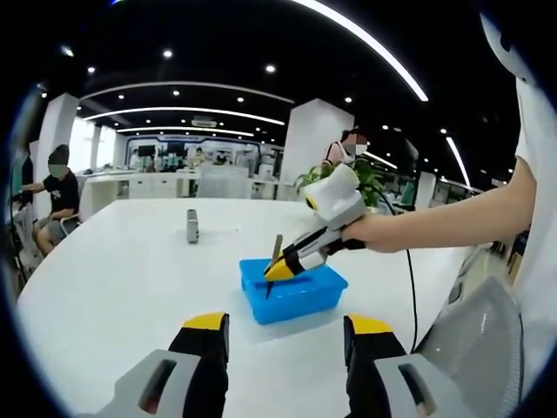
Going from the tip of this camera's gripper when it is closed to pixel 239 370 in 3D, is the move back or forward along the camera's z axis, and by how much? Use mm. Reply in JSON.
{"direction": "forward", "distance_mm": 50}

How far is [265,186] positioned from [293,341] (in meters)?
3.605

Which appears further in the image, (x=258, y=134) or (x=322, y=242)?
(x=258, y=134)

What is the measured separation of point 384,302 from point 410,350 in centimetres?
13.9

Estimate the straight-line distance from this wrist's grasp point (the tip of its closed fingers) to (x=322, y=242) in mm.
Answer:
145

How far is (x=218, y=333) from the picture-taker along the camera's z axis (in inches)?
3.05

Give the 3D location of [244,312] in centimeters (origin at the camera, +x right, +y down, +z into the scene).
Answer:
(-7.1, 14.0, 27.0)

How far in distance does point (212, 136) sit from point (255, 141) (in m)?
1.186

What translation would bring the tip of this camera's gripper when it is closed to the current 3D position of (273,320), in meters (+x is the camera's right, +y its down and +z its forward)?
(-0.026, 0.084, 0.138)

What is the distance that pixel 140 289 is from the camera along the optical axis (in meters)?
0.241

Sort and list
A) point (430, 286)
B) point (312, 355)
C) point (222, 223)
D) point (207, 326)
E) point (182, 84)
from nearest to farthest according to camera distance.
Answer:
point (207, 326) < point (312, 355) < point (430, 286) < point (222, 223) < point (182, 84)

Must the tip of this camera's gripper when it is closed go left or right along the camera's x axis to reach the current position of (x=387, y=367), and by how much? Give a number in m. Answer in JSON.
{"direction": "right", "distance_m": 0.035}

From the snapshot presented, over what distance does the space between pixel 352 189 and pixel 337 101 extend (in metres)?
3.564

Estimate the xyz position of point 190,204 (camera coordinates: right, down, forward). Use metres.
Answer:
(-0.510, -0.114, 0.853)

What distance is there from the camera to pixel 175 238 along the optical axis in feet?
1.540

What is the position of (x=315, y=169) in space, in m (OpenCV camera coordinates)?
(0.131, -0.275, 0.855)

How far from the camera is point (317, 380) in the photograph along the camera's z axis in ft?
0.539

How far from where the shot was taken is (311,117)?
2.869 metres

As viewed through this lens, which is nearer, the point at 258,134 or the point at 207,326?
the point at 207,326

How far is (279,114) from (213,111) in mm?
1776

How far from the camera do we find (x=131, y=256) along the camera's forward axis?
32.2cm

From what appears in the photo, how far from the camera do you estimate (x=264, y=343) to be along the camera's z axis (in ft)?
0.709

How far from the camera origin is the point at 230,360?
176 mm

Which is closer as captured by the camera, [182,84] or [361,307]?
[361,307]

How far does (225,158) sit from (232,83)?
84.63 inches

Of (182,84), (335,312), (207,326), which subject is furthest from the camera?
(182,84)

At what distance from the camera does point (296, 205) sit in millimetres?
1184
